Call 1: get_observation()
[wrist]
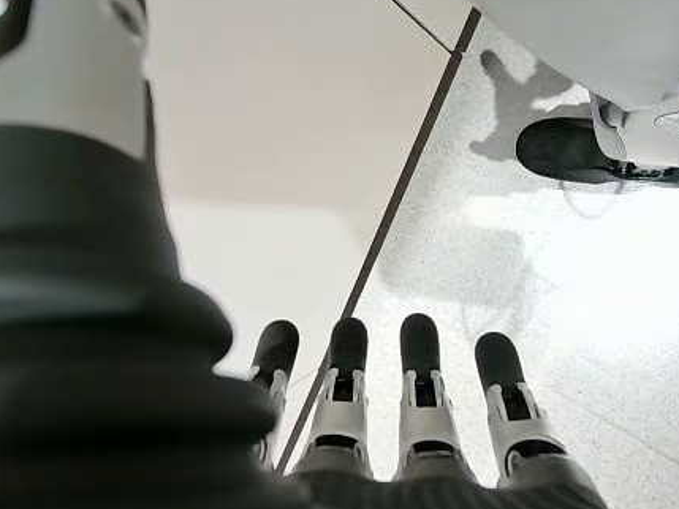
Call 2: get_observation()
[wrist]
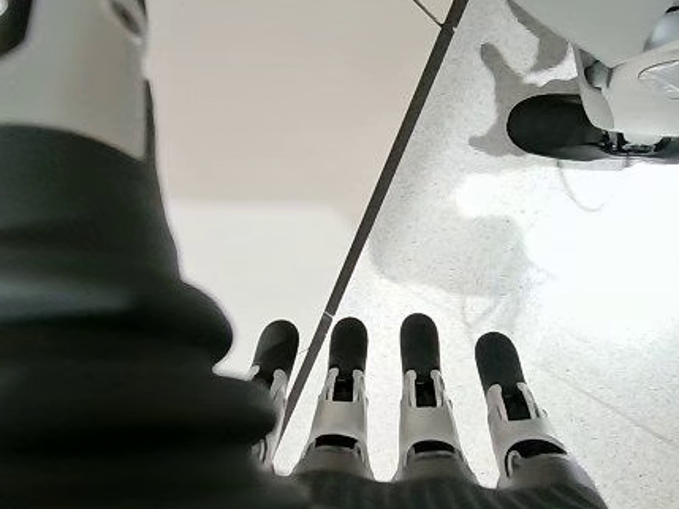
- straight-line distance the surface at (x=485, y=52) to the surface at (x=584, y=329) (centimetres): 32.1
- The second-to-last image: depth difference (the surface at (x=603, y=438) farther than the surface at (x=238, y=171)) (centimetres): 21.4
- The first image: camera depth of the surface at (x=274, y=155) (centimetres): 34.9
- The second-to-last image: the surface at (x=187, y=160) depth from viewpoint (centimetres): 28.5
